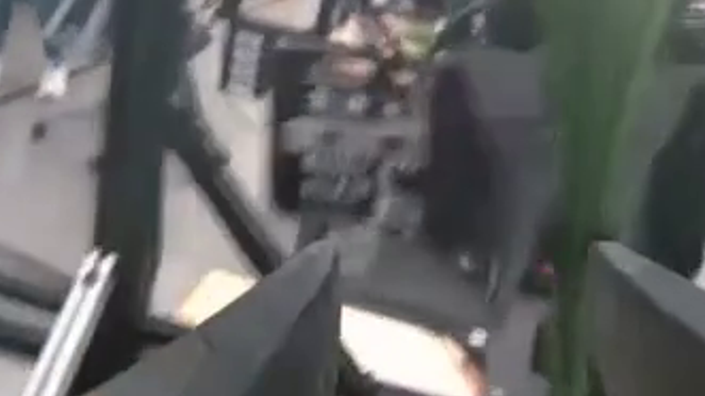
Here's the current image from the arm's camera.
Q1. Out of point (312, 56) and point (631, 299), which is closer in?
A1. point (631, 299)

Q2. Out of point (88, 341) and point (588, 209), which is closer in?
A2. point (588, 209)

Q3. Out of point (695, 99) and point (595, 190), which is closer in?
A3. point (595, 190)

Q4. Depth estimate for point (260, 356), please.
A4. around 0.072 metres

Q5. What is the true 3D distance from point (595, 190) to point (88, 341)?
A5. around 0.451 metres

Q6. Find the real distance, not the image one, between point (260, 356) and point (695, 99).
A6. around 0.159 metres

